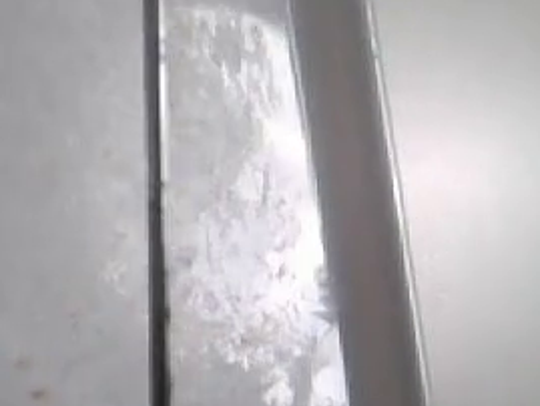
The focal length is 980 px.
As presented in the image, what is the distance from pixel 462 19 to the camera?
28.7cm

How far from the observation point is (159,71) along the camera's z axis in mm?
190

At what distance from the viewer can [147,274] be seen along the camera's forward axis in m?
0.182

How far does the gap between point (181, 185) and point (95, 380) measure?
4.3 centimetres

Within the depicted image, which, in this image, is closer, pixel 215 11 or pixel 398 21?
pixel 215 11

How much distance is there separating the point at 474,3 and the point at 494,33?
0.043ft

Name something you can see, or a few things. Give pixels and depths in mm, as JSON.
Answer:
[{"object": "skewer", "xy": [155, 101], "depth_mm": 188}, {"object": "tray", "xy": [364, 262], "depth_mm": 232}]

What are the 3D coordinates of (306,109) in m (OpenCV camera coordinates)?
(0.008, -0.021, 0.225)

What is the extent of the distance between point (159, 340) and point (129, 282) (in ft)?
0.042

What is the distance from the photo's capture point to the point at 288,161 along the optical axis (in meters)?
0.218

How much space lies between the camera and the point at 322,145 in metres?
0.227

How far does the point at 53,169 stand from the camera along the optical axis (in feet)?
0.549

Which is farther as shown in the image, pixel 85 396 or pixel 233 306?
pixel 233 306

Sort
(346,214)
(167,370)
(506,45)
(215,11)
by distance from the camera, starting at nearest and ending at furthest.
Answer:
(167,370) → (215,11) → (346,214) → (506,45)

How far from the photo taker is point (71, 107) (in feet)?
0.564

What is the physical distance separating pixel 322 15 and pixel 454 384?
4.07 inches

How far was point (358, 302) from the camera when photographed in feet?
0.756

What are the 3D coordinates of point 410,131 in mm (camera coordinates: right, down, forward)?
(35, -18, 260)
